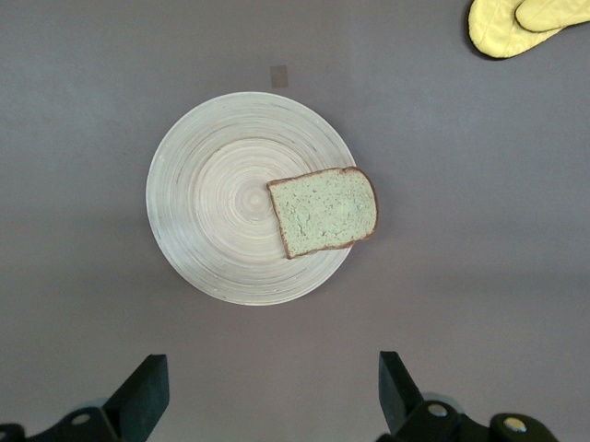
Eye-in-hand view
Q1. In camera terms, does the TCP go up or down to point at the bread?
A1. up

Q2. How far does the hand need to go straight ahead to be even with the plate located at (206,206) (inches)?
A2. 14.6 inches

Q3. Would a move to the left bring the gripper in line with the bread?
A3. no

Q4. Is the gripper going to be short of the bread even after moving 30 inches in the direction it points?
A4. no

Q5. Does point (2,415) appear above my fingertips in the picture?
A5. no

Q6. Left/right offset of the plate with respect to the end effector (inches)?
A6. left by 4.9 inches

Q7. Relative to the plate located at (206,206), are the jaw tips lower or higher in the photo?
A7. lower

